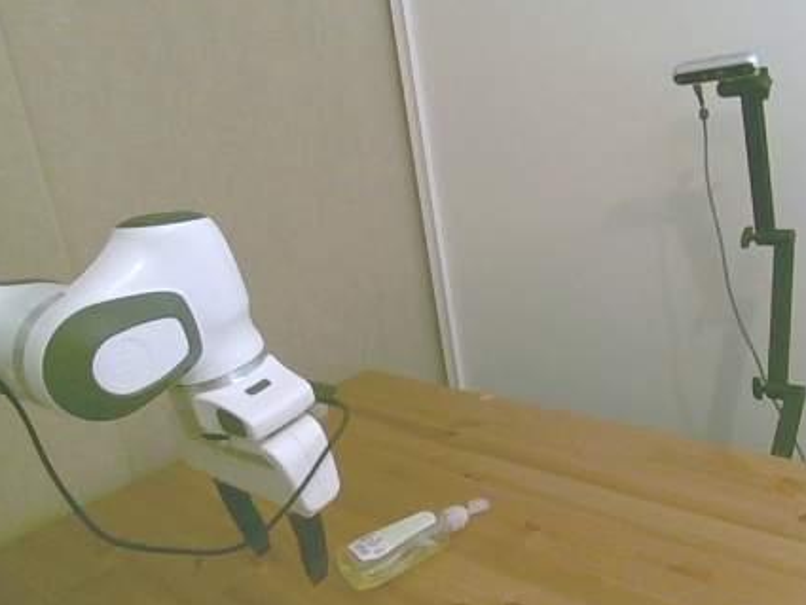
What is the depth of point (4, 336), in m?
0.549
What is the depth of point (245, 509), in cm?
71.7
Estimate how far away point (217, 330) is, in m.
0.593
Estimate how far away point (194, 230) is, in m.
0.580
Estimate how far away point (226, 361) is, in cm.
60.2
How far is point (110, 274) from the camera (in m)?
0.543
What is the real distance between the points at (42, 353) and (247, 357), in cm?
15.1
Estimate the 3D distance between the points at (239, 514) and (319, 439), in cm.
17.2
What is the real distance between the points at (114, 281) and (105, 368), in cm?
6.7
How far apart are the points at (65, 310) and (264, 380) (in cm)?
16.0
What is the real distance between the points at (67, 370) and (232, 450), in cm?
18.5
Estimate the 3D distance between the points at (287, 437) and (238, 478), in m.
0.107
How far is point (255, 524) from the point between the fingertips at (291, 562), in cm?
5.2
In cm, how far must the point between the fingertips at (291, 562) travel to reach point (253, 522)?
5.4
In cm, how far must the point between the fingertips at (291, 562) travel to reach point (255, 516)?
5.7
